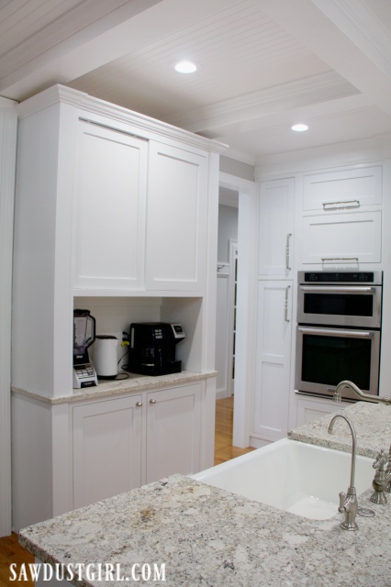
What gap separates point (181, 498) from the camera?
4.25ft

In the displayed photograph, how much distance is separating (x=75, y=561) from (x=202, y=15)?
1.79 metres

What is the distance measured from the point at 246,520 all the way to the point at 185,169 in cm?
229

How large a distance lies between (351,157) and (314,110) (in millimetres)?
1025

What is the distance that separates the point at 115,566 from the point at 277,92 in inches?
99.8

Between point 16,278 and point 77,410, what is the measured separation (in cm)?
79

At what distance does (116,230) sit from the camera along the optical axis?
2662 mm

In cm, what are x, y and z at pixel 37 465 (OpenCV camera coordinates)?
(-81, 88, 250)

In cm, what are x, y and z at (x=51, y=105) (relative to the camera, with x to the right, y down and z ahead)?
(-71, -93, 241)

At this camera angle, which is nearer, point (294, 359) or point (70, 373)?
point (70, 373)

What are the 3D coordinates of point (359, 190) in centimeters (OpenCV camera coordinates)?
(122, -77, 364)

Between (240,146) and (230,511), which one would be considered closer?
(230,511)

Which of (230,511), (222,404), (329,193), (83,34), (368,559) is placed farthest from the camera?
(222,404)

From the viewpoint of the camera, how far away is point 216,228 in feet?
10.7

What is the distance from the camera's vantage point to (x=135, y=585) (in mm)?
915

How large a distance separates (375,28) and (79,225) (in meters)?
1.61

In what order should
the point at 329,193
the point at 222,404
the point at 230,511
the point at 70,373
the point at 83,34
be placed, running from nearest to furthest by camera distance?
1. the point at 230,511
2. the point at 83,34
3. the point at 70,373
4. the point at 329,193
5. the point at 222,404

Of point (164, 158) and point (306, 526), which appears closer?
point (306, 526)

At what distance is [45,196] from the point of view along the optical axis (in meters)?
2.45

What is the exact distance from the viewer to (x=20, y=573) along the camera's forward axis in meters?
2.30

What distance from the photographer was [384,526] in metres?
1.19

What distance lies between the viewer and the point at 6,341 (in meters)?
2.65

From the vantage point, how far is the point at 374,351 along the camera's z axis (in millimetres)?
3514
